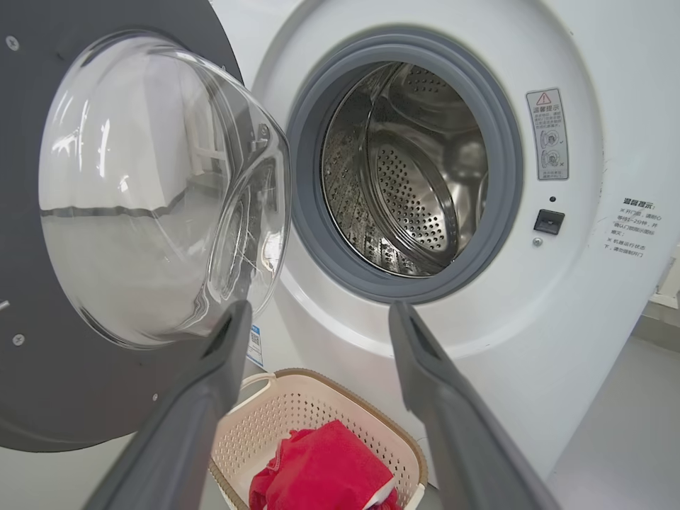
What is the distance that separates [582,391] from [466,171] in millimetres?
463

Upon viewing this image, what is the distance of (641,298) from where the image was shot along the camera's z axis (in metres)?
0.31

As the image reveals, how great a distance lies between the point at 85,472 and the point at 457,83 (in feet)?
2.48

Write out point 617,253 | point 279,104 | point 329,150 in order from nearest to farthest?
point 617,253 < point 279,104 < point 329,150

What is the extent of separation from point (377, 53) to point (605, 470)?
2.484 feet

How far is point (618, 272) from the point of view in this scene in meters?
0.32

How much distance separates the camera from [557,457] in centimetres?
40.0

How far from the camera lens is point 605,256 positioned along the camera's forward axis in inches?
12.46

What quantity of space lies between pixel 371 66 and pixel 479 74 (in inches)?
5.35

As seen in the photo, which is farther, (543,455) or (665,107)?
(543,455)

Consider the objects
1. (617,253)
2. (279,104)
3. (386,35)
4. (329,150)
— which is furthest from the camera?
(329,150)

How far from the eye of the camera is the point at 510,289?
39.3cm

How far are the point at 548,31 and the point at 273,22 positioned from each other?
0.31 metres

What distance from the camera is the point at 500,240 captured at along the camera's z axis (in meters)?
0.38

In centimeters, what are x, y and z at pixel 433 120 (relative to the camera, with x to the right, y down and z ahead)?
(17.7, -25.8, 68.1)

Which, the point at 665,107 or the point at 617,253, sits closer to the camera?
the point at 665,107

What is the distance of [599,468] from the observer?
61.6 centimetres

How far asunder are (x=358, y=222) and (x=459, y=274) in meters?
0.33

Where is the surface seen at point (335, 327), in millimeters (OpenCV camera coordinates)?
(-10, 116, 557)

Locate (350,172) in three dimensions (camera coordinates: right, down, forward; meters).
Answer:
(0.018, -0.172, 0.729)

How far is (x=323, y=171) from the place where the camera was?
1.900 feet

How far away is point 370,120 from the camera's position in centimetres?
71.7
